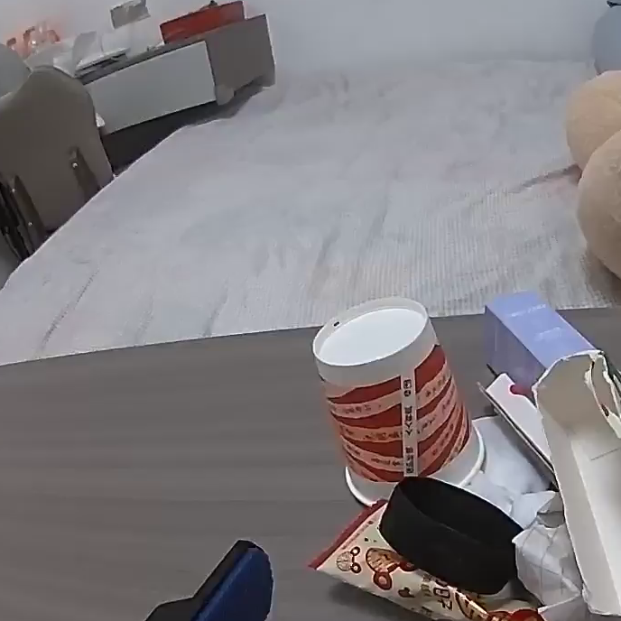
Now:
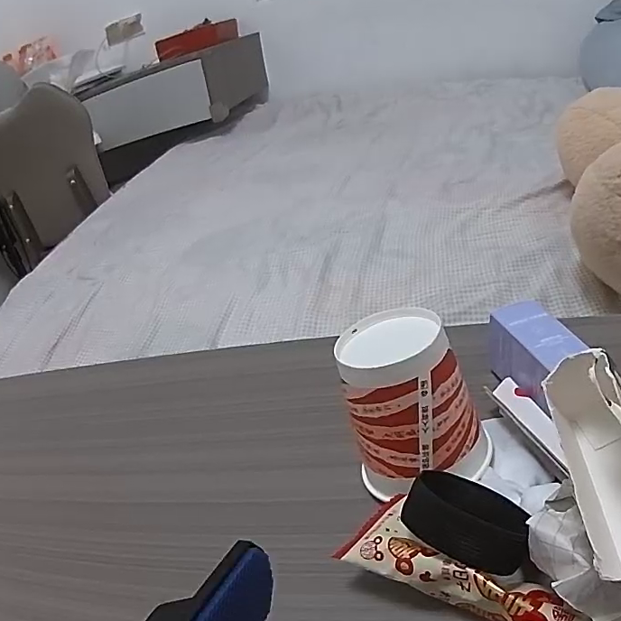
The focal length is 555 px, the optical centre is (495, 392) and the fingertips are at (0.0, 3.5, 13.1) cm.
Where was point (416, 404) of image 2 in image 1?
[398, 405]
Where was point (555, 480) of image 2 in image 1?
[550, 488]
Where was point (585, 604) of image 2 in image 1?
out of view
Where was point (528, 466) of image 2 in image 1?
[522, 470]
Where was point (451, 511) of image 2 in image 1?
[431, 524]
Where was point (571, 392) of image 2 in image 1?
[566, 397]
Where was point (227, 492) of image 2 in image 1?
[221, 489]
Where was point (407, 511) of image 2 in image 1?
[386, 521]
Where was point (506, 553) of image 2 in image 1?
[490, 571]
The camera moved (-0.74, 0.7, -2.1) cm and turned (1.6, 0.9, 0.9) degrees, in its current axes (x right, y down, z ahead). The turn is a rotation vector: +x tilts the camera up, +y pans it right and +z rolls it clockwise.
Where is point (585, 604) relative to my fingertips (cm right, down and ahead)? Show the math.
Same point in image 1: out of view, so can't triangulate
Depth ≈ 19.3 cm
Right of the camera ≈ 3.3 cm
Down from the camera ≈ 7.8 cm
Offset = (right, down, depth) − fingertips = (3.3, 7.8, 19.3) − (0.0, 3.5, 13.1) = (3.3, 4.3, 6.2) cm
Would closing now pinch that exact spot? no
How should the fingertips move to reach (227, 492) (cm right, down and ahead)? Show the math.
Same point in image 1: (221, 489)
Lens distortion: too large to triangulate
Depth ≈ 29.5 cm
Right of the camera ≈ -15.7 cm
Down from the camera ≈ 5.8 cm
Offset = (right, down, depth) − fingertips = (-15.7, 5.8, 29.5) − (0.0, 3.5, 13.1) = (-15.7, 2.3, 16.4) cm
Would closing now pinch that exact spot? no
